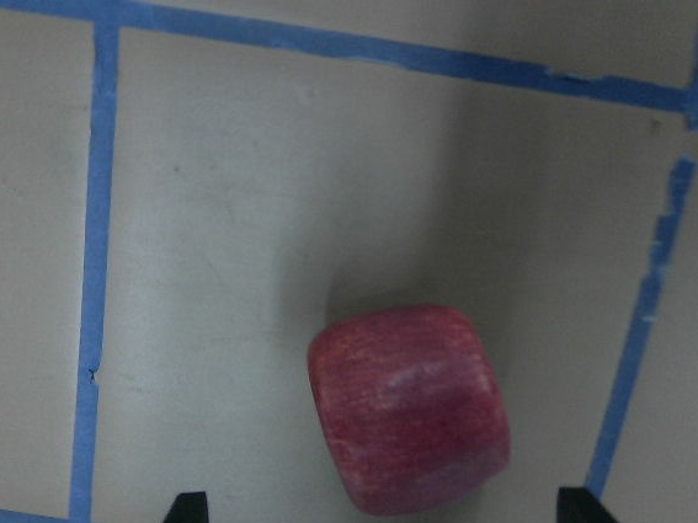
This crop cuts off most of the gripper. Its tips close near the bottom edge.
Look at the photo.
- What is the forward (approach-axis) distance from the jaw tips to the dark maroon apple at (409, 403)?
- 3.9 centimetres ahead.
